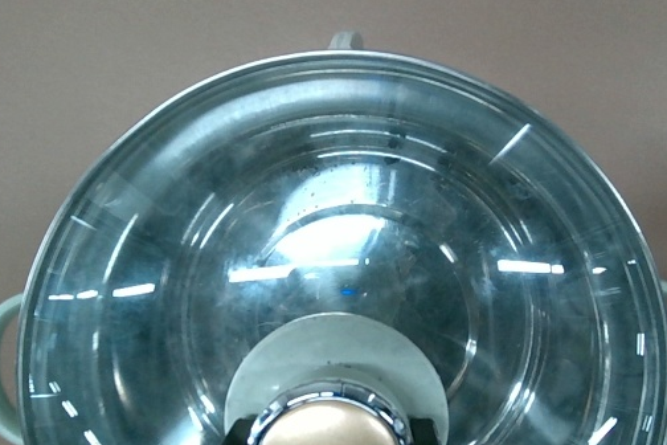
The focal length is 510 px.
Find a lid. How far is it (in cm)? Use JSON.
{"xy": [380, 187], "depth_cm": 22.0}
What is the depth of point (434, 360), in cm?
23.0
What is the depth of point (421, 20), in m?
0.312
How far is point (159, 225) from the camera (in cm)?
20.2
